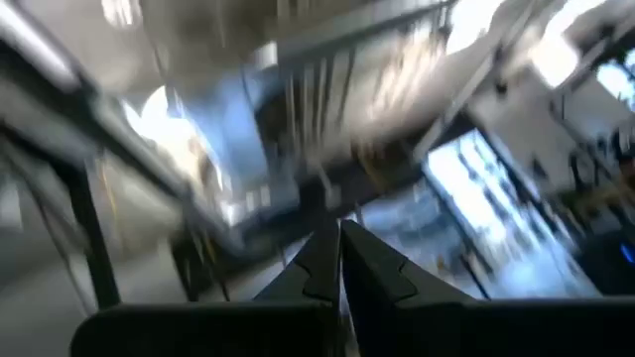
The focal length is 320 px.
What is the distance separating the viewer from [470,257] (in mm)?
4421

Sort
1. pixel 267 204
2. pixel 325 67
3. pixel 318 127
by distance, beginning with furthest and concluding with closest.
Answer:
pixel 267 204
pixel 318 127
pixel 325 67

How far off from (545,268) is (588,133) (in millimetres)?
1638

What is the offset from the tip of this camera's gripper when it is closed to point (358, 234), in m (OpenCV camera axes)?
(0.002, -0.002, -0.017)

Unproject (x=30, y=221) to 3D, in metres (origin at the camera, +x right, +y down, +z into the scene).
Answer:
(-2.371, 0.368, 2.652)

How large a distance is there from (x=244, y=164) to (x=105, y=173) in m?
1.197

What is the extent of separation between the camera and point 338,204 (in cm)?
465.4

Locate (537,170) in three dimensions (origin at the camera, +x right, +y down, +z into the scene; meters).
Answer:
(2.780, -0.092, 4.018)

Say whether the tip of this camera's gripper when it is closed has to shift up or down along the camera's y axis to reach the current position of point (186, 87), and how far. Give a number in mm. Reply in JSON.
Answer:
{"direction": "up", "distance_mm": 611}

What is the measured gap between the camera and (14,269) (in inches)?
104.69

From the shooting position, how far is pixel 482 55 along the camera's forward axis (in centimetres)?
383.0

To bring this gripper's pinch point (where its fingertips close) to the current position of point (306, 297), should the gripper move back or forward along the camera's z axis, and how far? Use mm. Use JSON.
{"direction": "back", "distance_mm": 50}

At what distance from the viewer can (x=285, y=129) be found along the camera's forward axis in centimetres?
343.6

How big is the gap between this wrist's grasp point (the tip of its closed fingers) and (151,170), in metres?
1.686

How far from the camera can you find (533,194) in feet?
13.229

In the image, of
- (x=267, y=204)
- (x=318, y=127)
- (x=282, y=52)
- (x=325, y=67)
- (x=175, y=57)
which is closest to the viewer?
(x=175, y=57)

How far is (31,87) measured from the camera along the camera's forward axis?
0.917 metres

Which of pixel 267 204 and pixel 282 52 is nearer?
pixel 282 52

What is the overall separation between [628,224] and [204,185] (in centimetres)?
433.7

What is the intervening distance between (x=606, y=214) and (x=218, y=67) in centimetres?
408.9

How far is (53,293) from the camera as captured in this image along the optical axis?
108.48 inches

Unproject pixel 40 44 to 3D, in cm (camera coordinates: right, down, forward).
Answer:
(-77.8, -37.6, 90.2)

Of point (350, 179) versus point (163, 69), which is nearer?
point (163, 69)

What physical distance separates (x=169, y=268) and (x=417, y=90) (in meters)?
3.582

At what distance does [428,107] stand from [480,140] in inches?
35.69

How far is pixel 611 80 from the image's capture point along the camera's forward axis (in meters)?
3.434
